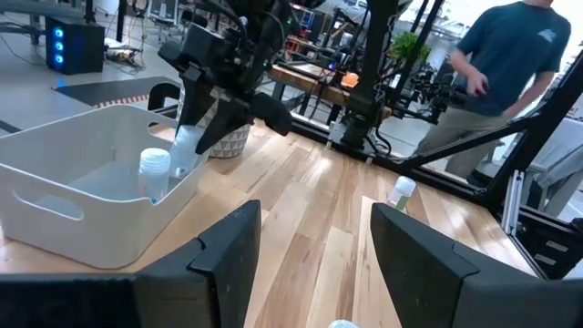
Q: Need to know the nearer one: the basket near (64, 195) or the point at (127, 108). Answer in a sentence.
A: The basket near (64, 195) is closer to the camera.
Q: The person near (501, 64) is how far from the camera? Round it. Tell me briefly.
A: 155 cm or so.
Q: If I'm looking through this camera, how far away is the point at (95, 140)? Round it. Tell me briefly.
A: Roughly 36 cm from the viewpoint.
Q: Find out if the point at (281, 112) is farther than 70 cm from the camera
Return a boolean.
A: False
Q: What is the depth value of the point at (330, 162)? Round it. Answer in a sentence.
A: The camera is 68 cm from the point at (330, 162).
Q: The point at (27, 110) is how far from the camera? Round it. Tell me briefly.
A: Maybe 224 cm.
